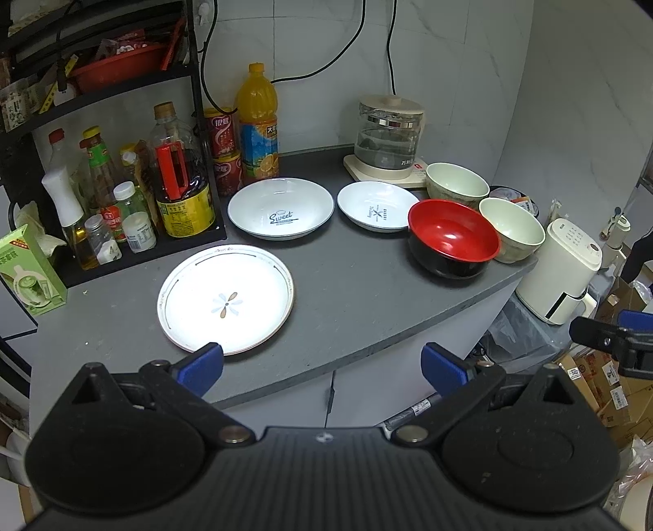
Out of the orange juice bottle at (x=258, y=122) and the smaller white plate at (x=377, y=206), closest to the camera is the orange juice bottle.
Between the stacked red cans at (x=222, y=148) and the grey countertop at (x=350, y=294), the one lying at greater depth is the stacked red cans.
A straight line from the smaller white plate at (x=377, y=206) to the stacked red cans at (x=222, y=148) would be 34.3 cm long.
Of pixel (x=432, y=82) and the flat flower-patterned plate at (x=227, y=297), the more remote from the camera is pixel (x=432, y=82).
